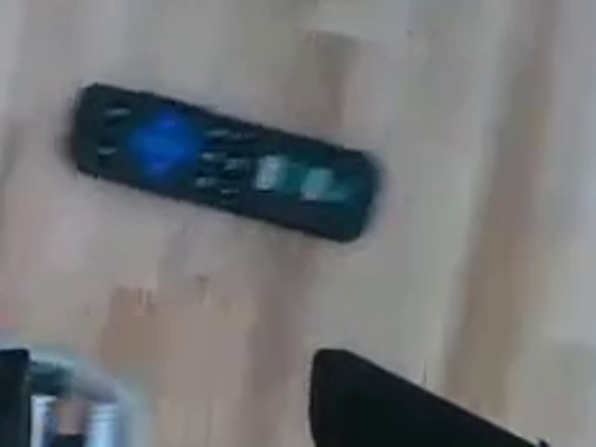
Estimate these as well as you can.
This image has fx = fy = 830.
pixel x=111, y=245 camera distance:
385 millimeters.
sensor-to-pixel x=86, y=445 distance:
388 millimeters.
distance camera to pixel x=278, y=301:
401 millimeters.
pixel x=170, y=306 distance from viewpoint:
395 millimeters.
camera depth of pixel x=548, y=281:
417 millimeters.
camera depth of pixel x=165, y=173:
365 millimeters.
